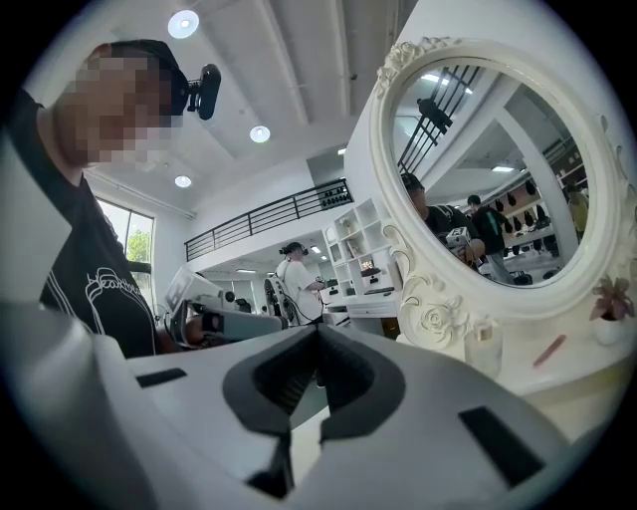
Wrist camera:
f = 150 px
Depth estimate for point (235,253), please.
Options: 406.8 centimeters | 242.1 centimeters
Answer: 406.8 centimeters
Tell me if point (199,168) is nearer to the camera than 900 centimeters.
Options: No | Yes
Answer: Yes
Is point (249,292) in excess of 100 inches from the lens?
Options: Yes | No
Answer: Yes
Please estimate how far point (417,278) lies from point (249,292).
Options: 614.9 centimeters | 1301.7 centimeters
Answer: 614.9 centimeters
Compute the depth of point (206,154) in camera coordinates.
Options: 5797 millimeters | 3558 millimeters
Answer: 3558 millimeters
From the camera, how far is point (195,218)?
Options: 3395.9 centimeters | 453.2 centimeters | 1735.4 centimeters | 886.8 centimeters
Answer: 453.2 centimeters
